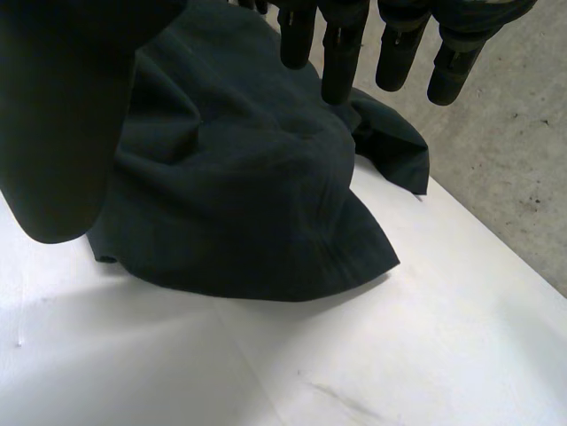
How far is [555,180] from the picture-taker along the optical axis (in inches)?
19.98

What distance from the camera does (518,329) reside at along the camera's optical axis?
0.33 m

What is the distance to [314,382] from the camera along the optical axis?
17.2cm

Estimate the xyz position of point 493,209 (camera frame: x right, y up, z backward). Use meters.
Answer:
(0.345, 0.002, -0.562)

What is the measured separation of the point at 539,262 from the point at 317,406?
1.713 ft

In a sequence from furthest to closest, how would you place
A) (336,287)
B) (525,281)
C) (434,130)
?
(434,130)
(525,281)
(336,287)

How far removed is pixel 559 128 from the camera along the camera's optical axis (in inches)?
19.65

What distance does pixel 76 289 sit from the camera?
148mm

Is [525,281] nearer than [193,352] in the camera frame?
No

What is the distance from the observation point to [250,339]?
0.563ft

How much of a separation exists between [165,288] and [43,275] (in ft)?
0.17

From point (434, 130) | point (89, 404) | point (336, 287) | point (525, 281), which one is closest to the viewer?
point (89, 404)

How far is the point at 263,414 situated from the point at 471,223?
1.611 feet

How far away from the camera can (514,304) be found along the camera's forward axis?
369 mm

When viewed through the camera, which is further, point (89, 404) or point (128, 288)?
point (128, 288)

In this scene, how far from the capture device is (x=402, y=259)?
31.2 cm

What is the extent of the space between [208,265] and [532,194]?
1.781 ft

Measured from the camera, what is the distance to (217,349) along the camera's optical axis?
0.16m

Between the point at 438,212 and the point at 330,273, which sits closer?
the point at 330,273

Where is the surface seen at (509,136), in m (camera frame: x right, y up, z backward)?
(0.358, 0.115, -0.539)

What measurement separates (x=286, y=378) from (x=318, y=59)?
0.72 metres

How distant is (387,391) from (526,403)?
13.9cm

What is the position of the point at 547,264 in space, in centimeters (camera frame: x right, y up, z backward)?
(40.3, -8.2, -52.0)
